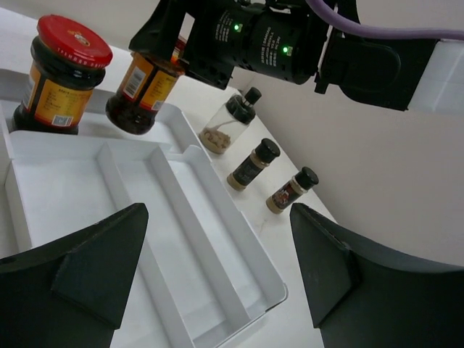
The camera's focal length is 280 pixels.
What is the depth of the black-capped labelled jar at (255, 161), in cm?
50.6
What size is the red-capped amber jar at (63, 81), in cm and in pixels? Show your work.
Actual size ≈ 11.5 cm
Opposite edges: (51, 131), (78, 23)
Apparent size = √((78 − 51)² + (131 − 23)²) = 111 px
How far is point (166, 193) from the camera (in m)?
0.399
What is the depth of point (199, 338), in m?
0.296
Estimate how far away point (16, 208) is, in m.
0.250
